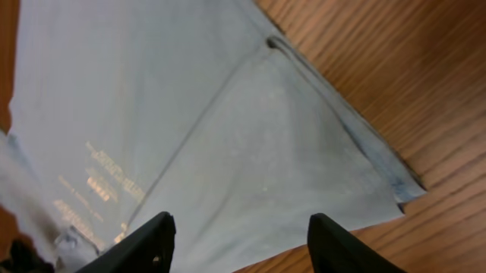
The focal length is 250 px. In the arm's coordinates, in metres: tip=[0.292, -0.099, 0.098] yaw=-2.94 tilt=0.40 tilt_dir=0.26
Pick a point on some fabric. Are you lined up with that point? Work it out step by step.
Fabric: at (179, 118)
Spot straight below the gripper: (298, 125)
Error right in the picture ≈ -0.110 m
Error up in the picture ≈ -0.013 m (as if seen from straight overhead; perspective puts the point's pixel above the landing spot)
Picture right, in the arm's axes = (cos(yaw), sin(yaw)) = (cos(-2.94), sin(-2.94)) = (-0.980, -0.200)
Picture up, in the arm's axes = (-sin(yaw), cos(yaw)) = (0.200, -0.980)
Move = error right * picture right + error up * picture up = -0.110 * (-0.980, -0.200) + (-0.013) * (0.200, -0.980) = (0.105, 0.035) m
Goal = tip + move = (0.292, -0.099) + (0.105, 0.035) = (0.397, -0.064) m
Length of the move = sqrt(0.105^2 + 0.035^2) = 0.111 m
Lined up (within 0.02 m)? 0.111 >= 0.02, so no
